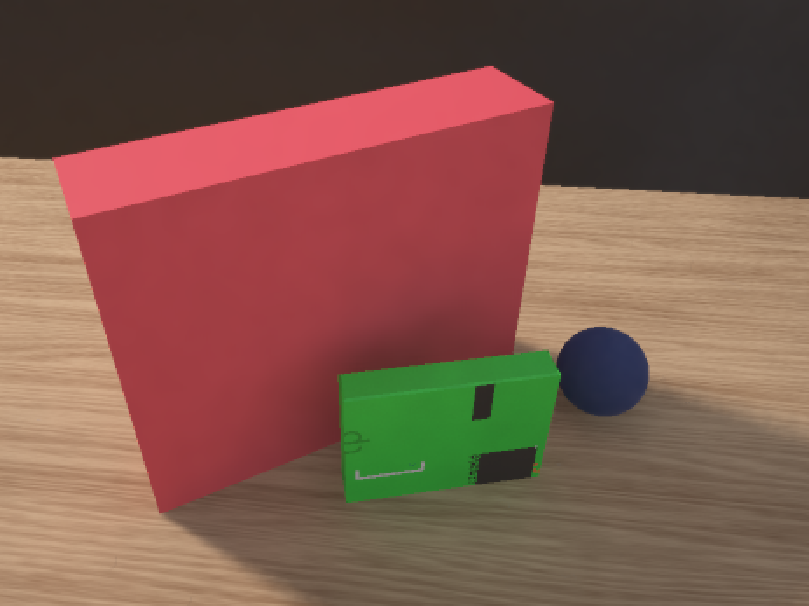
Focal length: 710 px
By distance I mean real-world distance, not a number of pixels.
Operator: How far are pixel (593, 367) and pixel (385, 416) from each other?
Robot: 10 centimeters
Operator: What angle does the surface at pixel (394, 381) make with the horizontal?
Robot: 0 degrees
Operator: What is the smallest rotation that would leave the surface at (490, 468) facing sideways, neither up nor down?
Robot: 0 degrees
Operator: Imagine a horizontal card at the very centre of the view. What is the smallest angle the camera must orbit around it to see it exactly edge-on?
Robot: 40 degrees
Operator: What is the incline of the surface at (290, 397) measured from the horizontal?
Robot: 90 degrees
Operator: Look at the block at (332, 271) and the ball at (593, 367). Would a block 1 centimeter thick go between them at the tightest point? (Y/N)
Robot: Y
